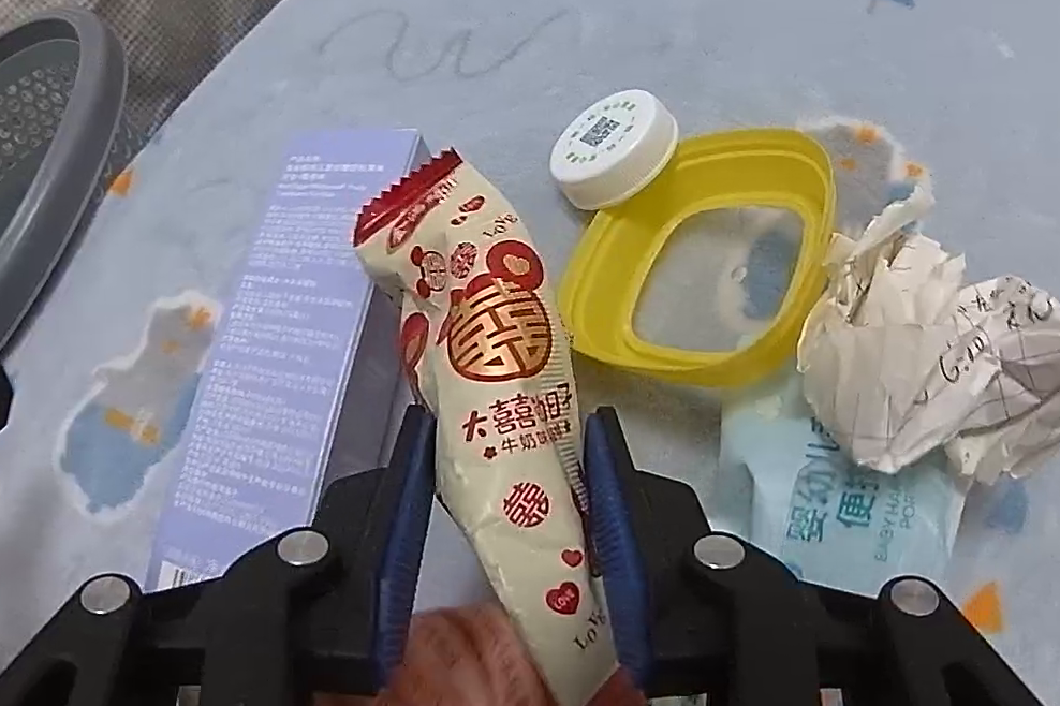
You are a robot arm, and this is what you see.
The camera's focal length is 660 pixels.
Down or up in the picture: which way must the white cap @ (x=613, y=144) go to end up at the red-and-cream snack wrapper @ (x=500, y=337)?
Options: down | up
down
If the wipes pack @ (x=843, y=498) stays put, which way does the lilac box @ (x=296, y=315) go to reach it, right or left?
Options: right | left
right
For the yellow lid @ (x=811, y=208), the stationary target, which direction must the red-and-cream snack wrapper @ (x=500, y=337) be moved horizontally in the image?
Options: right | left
right
